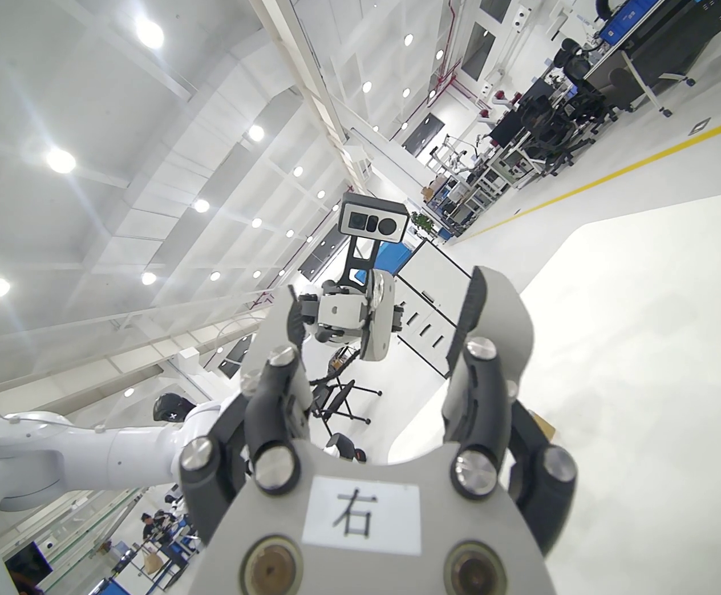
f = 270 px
The camera sees pixel x=240, y=307 at a depth of 6.4 m.
Of pixel x=577, y=221 and pixel x=364, y=227, nearest the camera position is pixel x=364, y=227.
The 3D distance between pixel x=645, y=393 and pixel x=136, y=437 comes to 0.6 m.
